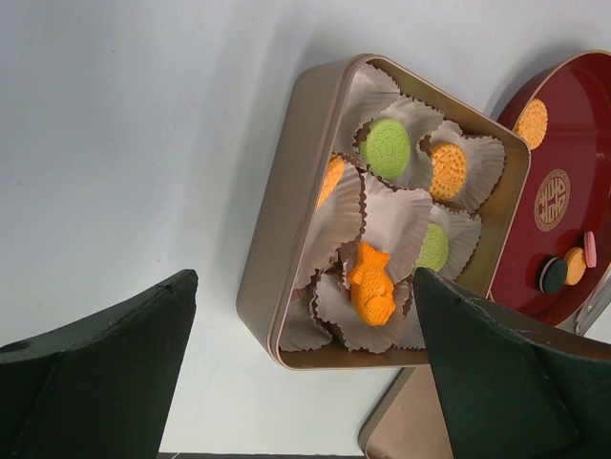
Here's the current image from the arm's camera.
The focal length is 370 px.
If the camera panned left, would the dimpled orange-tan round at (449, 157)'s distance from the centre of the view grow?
yes
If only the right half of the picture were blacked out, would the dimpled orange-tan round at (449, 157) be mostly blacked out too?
yes
